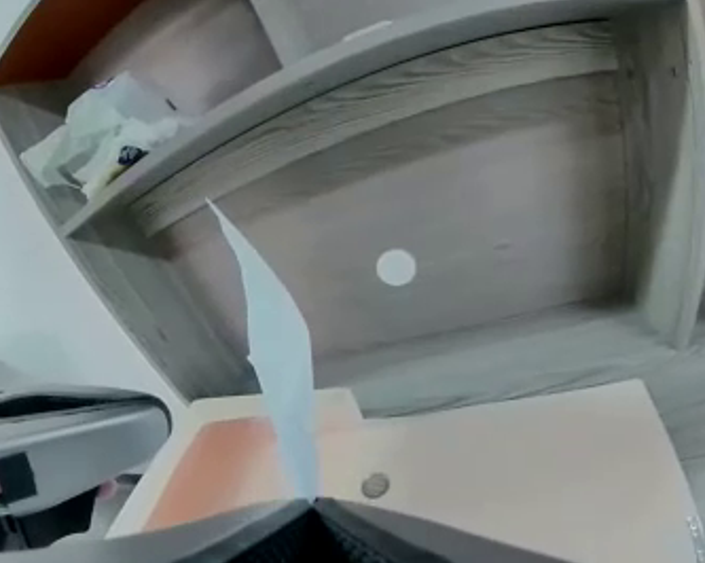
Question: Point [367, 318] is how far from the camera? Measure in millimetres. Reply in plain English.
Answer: The depth at point [367, 318] is 454 mm.

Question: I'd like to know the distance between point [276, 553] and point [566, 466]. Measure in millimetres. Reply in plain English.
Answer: The estimated distance from point [566, 466] to point [276, 553] is 263 mm.

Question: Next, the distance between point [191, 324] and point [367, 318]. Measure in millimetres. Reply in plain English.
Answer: The distance of point [191, 324] from point [367, 318] is about 267 mm.

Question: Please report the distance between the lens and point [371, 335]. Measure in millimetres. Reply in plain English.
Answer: Point [371, 335] appears at a camera distance of 466 mm.

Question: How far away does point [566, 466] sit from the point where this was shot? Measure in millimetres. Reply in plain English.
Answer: The estimated depth of point [566, 466] from the camera is 216 mm.

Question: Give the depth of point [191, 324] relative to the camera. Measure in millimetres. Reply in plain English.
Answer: The depth at point [191, 324] is 449 mm.

